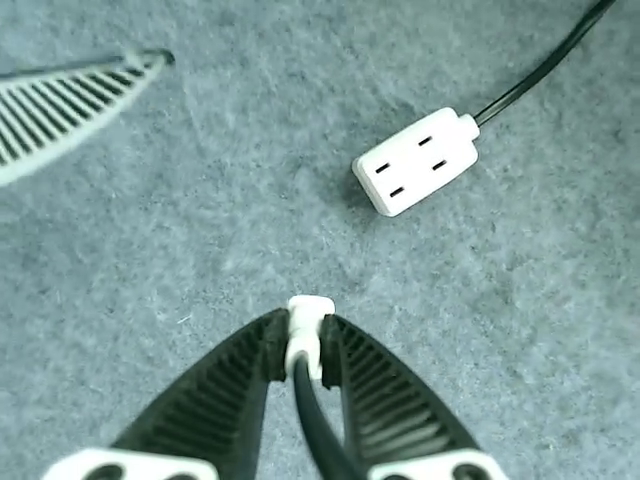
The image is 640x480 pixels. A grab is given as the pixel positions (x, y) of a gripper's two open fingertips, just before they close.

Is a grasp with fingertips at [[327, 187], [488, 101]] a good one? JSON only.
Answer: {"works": true}

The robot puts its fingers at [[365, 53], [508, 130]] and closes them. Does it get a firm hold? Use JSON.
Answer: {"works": false, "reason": "slips"}

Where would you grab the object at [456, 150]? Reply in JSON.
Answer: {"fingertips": [[387, 109], [443, 206]]}

